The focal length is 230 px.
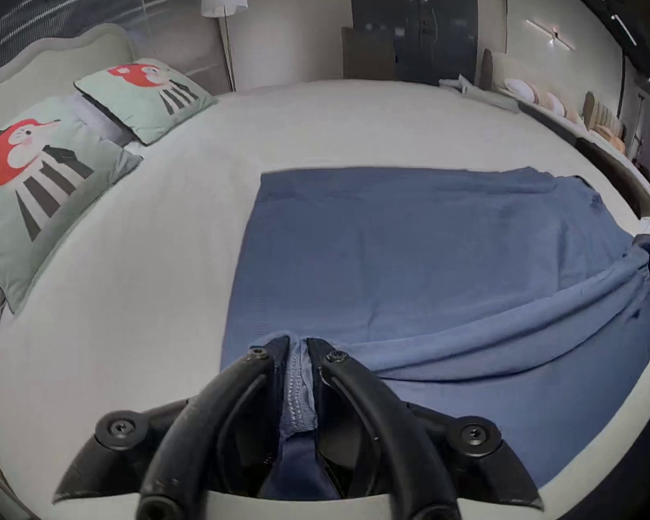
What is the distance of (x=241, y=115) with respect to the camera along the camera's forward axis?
1.635 feet

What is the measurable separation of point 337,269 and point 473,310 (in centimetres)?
10.5

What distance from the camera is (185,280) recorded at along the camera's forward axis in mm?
171

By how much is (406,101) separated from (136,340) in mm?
753

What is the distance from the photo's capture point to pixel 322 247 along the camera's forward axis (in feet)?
0.612

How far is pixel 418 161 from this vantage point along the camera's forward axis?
27.9cm

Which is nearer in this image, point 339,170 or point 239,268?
point 239,268

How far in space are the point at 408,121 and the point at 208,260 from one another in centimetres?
45.1

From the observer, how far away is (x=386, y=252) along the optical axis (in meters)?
0.174

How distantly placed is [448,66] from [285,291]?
3024mm

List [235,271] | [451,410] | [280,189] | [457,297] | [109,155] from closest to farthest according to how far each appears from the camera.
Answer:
1. [451,410]
2. [457,297]
3. [235,271]
4. [280,189]
5. [109,155]

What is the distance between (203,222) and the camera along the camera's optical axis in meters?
0.218

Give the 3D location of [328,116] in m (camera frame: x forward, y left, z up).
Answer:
(0.420, -0.012, 0.300)

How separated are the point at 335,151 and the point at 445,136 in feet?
0.737

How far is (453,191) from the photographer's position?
22.6 centimetres

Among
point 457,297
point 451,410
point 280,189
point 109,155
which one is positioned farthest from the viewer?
point 109,155

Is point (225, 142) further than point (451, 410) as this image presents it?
Yes

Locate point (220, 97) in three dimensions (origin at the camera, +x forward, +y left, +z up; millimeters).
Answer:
(785, 458, 734)

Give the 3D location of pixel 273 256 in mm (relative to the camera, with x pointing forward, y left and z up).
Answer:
(182, 41, 2)

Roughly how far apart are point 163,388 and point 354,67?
5.985ft

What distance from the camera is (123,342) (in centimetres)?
13.0

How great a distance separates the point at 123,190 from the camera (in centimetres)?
29.2

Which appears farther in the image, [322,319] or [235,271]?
[235,271]
